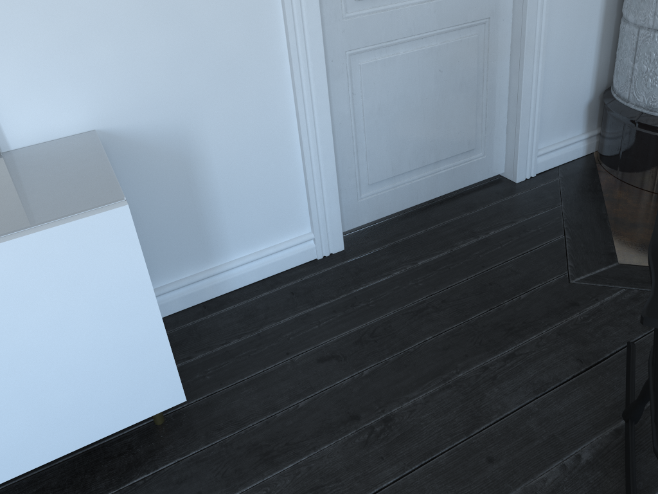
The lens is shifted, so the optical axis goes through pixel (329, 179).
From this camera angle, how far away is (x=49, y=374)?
1.31 m

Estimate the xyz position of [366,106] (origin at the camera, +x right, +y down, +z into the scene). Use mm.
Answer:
(145, -282, 2190)

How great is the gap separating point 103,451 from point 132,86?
1.03 m

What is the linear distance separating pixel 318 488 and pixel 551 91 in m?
1.95

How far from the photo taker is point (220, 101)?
1.85m

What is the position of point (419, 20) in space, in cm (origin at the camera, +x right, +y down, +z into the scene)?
(34, -61, 216)

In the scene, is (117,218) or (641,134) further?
(641,134)

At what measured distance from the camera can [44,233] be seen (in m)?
1.18

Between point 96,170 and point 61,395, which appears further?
point 96,170

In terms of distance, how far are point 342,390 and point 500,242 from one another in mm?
932

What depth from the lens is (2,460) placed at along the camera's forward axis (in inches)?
52.5

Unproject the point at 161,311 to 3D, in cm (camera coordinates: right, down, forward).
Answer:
(-60, 47, 201)

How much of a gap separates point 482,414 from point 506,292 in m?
0.54

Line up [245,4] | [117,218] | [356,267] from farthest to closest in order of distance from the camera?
[356,267] → [245,4] → [117,218]

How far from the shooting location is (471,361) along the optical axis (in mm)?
1706

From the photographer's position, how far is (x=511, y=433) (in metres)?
1.48

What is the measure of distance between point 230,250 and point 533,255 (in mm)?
1138

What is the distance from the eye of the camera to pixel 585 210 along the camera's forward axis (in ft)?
7.81

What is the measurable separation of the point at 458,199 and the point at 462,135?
29 centimetres

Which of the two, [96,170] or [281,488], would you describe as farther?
[96,170]

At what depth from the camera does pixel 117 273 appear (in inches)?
51.0

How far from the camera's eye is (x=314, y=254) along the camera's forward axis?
2242mm

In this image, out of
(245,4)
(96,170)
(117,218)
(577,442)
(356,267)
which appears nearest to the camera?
(117,218)
